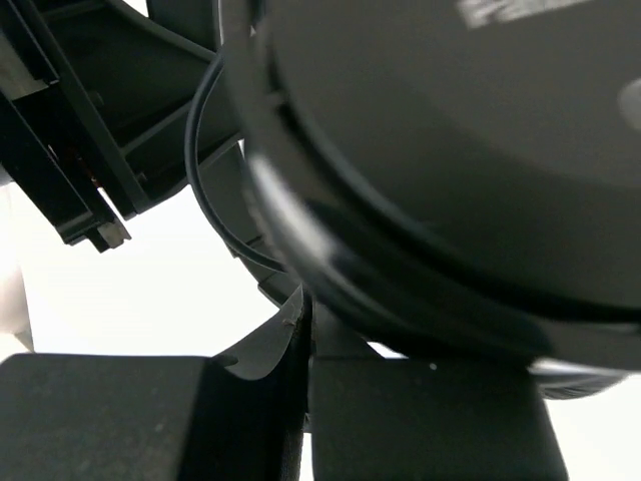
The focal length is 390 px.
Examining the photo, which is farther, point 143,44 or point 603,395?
point 603,395

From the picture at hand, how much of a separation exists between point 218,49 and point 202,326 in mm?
224

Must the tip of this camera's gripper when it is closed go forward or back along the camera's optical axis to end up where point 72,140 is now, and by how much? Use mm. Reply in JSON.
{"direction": "back", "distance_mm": 37}

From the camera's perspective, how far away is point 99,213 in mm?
116

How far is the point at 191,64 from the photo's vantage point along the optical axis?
5.48 inches

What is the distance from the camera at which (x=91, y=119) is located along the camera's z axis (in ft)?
0.368

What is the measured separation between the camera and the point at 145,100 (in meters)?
0.132

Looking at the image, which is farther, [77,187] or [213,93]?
[213,93]

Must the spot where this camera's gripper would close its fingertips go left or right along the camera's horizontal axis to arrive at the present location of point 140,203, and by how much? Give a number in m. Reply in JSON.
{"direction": "left", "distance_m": 0.059}

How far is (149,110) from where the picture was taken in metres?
0.135

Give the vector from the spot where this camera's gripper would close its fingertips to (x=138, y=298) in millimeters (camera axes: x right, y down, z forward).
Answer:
(-169, 36, 210)

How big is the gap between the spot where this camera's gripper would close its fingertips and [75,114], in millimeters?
93

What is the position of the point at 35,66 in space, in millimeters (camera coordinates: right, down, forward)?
(-73, -42, 97)

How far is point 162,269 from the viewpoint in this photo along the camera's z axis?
32.4cm

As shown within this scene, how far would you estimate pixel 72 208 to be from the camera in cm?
11.1

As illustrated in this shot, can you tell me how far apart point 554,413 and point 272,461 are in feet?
0.521

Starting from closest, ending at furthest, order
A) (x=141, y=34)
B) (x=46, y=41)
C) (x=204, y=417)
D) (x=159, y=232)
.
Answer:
(x=204, y=417) → (x=46, y=41) → (x=141, y=34) → (x=159, y=232)

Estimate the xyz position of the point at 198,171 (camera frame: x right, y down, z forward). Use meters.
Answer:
(-0.050, -0.025, 0.150)

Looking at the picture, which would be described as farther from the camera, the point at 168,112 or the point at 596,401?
the point at 596,401

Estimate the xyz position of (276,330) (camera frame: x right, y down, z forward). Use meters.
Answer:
(-0.013, 0.022, 0.095)

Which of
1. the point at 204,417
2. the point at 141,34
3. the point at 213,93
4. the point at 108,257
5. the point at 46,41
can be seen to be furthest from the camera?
the point at 108,257

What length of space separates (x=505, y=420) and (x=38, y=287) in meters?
0.613

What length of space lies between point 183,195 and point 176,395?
0.274 meters

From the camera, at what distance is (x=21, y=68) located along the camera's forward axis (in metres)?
0.094

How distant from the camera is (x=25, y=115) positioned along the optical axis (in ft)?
0.329

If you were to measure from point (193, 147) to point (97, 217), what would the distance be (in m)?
0.046
